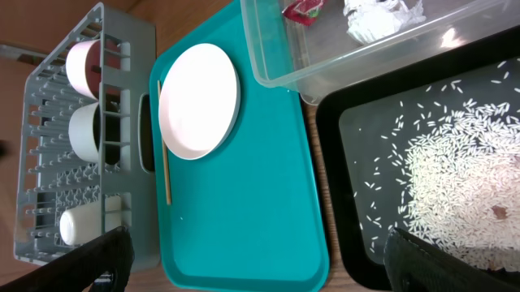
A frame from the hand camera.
<question>Tell me the sideways offset of the black tray seen at (496, 49) relative to the end effector. I need it in inches. Round it.</question>
<answer>7 to the right</answer>
<question>Along the approach vector, what's the offset from the TCP to the black tray seen at (496, 49), in inches? Round it.</question>
<answer>6</answer>
<question>20 inches forward along the gripper axis — would that still leave it short of the red wrapper seen at (295, 13)? Return a boolean.</question>
<answer>false</answer>
<question>What's the left-right and up-down distance between where the gripper is pointing and the red wrapper seen at (295, 13), in inches? Round it.</question>
<answer>2 to the right, 3 up</answer>
